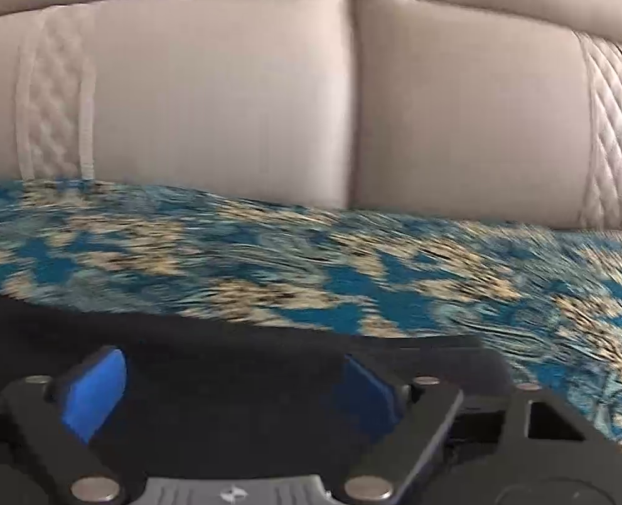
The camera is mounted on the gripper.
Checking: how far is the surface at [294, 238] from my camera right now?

38.1 cm

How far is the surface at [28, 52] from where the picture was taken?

43.9 cm

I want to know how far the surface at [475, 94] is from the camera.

48.4 cm

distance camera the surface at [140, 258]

32.3 cm

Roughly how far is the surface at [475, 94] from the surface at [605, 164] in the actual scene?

19.2 cm

